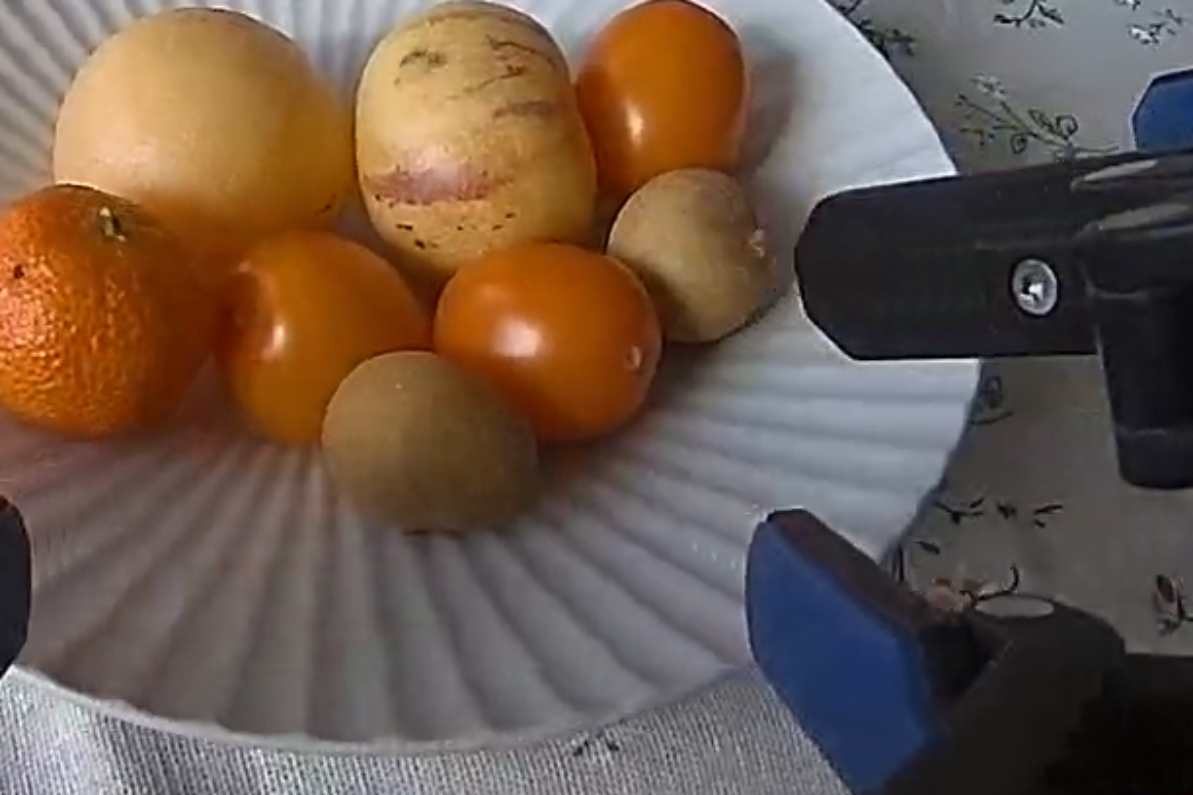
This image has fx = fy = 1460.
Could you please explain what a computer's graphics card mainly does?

It processes and renders the images shown on the screen.

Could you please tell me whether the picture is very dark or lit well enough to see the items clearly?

Lit well enough

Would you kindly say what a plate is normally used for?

Serving or holding food

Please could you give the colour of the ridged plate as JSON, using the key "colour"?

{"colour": "white"}

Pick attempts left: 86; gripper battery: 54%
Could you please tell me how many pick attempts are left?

86 pick attempts

Can you tell how far the mandarin located at (x=82, y=306) is from the camera? [metres] Answer in JSON.

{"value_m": 0.191}

To pick up the striped yellow melon located at (x=472, y=133), how wide is it across? [metres] Answer in JSON.

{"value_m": 0.036}

